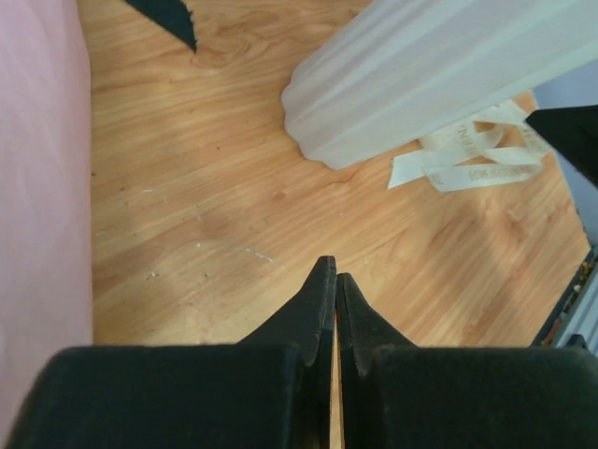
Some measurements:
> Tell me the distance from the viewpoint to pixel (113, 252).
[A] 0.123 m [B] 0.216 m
B
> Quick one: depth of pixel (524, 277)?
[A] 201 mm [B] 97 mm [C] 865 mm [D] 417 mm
D
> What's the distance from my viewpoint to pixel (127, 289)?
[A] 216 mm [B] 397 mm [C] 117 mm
A
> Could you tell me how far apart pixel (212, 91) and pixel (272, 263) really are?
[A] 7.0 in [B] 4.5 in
B
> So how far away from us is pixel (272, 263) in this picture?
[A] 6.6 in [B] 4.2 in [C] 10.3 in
C
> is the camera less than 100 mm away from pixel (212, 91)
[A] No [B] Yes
A
